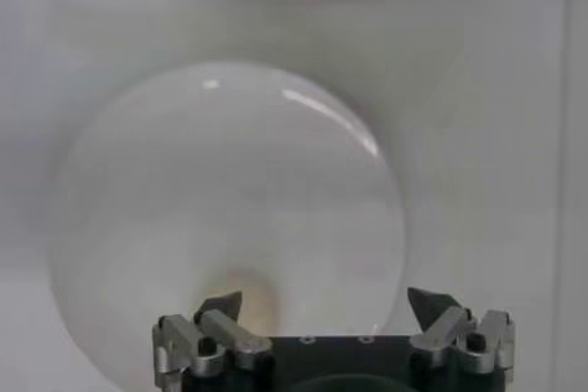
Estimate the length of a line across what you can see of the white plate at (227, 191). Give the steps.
True size: about 30.6 cm
Edge pixels: (52, 272), (386, 166)
Size in pixels = sqrt((386 - 52)^2 + (272 - 166)^2) = 350 px
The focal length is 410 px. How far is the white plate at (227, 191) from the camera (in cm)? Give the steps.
Distance from the camera = focal length * true size / size in pixels = 410 * 30.6 / 350 = 35.8 cm
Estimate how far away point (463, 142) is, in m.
0.42
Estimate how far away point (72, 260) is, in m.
0.34
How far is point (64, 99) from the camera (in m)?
0.35
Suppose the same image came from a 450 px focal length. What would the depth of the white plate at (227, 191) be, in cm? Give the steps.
Distance from the camera = focal length * true size / size in pixels = 450 * 30.6 / 350 = 39.3 cm
